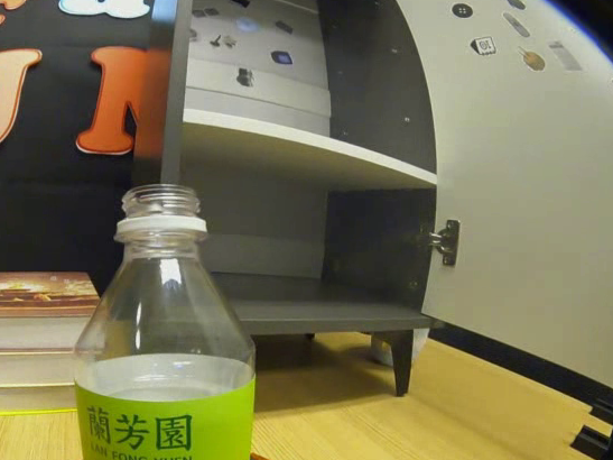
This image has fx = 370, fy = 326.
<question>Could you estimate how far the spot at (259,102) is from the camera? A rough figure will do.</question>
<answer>approximately 65 centimeters</answer>
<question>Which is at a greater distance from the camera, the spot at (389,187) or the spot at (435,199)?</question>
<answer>the spot at (389,187)</answer>
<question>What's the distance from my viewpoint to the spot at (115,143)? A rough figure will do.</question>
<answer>approximately 64 centimeters</answer>
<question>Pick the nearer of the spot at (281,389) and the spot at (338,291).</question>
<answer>the spot at (281,389)</answer>
